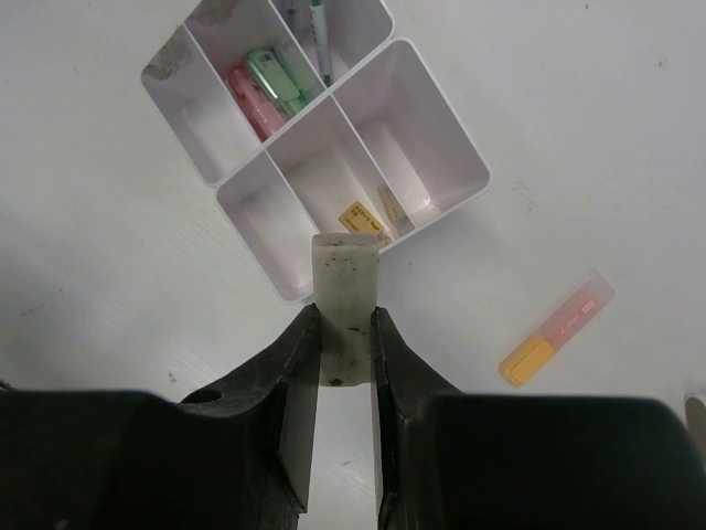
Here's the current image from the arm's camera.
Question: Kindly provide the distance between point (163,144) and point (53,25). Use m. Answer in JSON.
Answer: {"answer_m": 0.131}

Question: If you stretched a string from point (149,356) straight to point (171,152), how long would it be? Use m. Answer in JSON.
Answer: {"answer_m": 0.171}

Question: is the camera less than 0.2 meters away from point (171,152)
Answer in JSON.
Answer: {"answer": false}

